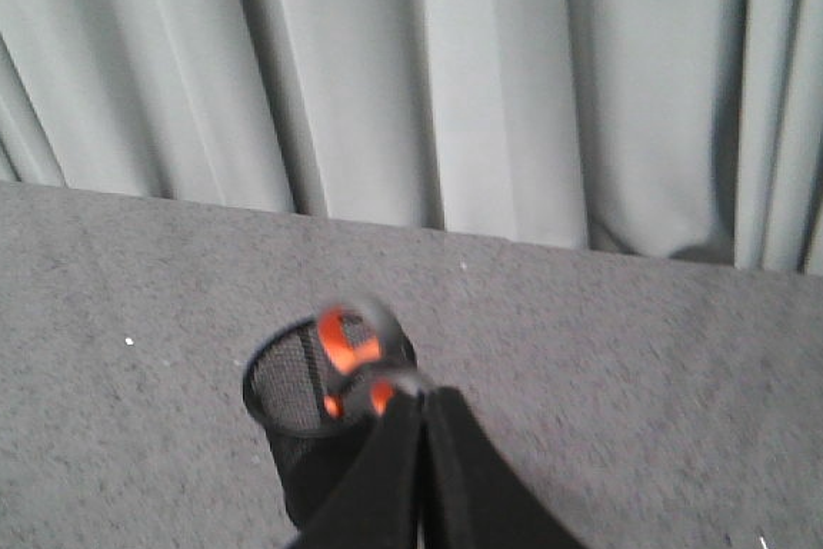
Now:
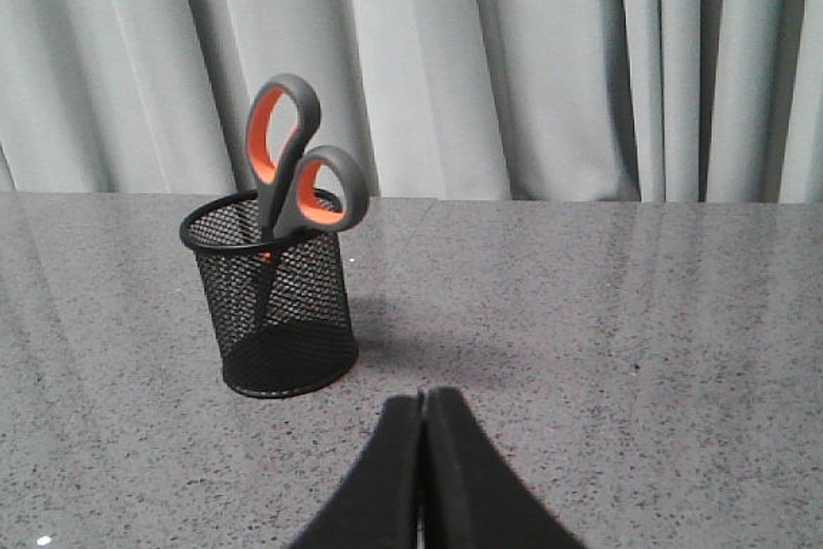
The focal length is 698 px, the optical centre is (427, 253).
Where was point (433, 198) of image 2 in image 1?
[502, 237]
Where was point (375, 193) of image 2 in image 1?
[439, 227]
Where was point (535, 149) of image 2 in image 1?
[618, 188]
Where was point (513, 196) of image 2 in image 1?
[591, 239]
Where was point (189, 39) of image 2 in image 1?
[244, 50]
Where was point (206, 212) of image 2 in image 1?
[270, 347]
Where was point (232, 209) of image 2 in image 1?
[296, 340]
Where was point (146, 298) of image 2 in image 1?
[203, 369]
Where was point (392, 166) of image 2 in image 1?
[459, 197]
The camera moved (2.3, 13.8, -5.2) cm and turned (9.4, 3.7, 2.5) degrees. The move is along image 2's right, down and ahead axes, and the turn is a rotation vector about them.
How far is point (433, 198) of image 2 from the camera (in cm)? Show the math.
Match in image 1: (502, 237)
Lens distortion: small
Without the rotation = (502, 237) rotated by (-9.4, -3.7, -2.5) degrees = (459, 350)
Parallax in y = 350 - 198 = 152 px
Pixels from centre = 350 - 253 = 97 px
Depth = (focal length · move down - pixels from centre · move ahead) / parallax = (698 · 13.8 - 97 · (-5.2)) / 152 = (9632.4 - (-504.4)) / 152 = 10136.8 / 152 = 66.7 cm
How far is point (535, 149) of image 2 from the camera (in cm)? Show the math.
Match in image 1: (618, 188)
Lens distortion: small
Without the rotation = (618, 188) rotated by (-9.4, -3.7, -2.5) degrees = (569, 296)
Parallax in y = 296 - 149 = 147 px
Pixels from centre = 296 - 253 = 43 px
Depth = (focal length · move down - pixels from centre · move ahead) / parallax = (698 · 13.8 - 43 · (-5.2)) / 147 = (9632.4 - (-223.6)) / 147 = 9856 / 147 = 67.0 cm
